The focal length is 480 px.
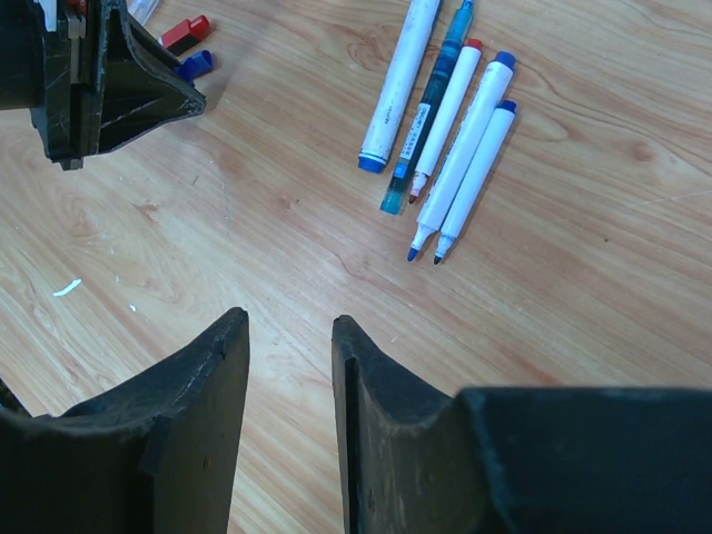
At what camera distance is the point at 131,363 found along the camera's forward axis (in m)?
0.327

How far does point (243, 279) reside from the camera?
29.8cm

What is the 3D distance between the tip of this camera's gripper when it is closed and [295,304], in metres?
0.138

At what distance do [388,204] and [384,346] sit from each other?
0.078 meters

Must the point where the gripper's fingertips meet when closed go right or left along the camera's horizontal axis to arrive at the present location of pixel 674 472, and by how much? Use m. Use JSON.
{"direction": "right", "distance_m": 0.042}

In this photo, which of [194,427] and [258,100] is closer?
[194,427]

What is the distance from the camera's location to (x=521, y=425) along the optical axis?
0.113ft

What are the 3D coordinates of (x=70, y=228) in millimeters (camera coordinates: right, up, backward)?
(-224, 30, -353)

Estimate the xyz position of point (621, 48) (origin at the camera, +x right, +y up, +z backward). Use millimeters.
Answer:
(122, 101, -231)

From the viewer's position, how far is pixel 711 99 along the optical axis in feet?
0.721

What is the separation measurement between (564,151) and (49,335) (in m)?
0.381

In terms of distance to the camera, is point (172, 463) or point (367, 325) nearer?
point (172, 463)

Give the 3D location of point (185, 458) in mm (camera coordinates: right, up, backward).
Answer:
(-27, -30, -73)

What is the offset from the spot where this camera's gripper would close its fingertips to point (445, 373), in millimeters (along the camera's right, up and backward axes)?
(67, -38, -106)

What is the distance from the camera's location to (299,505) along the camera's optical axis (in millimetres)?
280

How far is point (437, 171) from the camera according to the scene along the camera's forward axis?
258 millimetres

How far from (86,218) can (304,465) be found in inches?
9.61

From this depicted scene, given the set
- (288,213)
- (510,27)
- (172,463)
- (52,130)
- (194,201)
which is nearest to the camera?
(172,463)

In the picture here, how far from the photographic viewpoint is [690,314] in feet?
0.723

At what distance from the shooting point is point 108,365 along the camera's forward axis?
0.335m

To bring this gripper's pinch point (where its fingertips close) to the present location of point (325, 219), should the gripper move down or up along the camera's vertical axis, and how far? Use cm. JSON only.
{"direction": "up", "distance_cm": 4.5}

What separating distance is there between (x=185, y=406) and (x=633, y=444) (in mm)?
62

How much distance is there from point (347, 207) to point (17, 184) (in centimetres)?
30.3

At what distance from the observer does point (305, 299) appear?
28.3 cm

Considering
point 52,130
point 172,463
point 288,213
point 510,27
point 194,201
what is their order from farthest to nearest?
point 194,201
point 288,213
point 510,27
point 52,130
point 172,463

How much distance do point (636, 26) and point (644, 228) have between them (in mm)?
93
